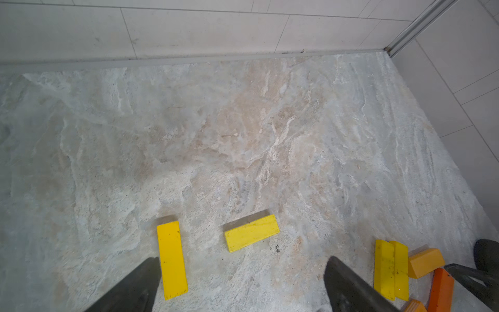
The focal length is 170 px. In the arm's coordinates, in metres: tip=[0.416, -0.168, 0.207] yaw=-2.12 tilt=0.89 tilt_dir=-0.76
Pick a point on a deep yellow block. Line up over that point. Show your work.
Deep yellow block: pixel (385, 249)
Spot straight below the gripper: (211, 249)
Error right in the picture: about 0.326 m
Error up in the picture: about -0.004 m
Picture right, in the arm's axes = (cos(yaw), sin(yaw)) = (cos(-2.12), sin(-2.12)) = (-0.522, -0.853)
Picture up, in the arm's axes = (-sin(yaw), cos(yaw)) = (0.853, -0.522)
Move = error right * picture right + error up * picture up = 0.326 * (-0.522, -0.853) + (-0.004) * (0.853, -0.522) = (-0.174, -0.276) m
Goal = tip + move = (0.416, -0.168) + (-0.174, -0.276) = (0.242, -0.444) m
Length of the move = sqrt((-0.174)^2 + (-0.276)^2) = 0.326 m
Lined up already (within 0.02 m)? 0.326 >= 0.02, so no
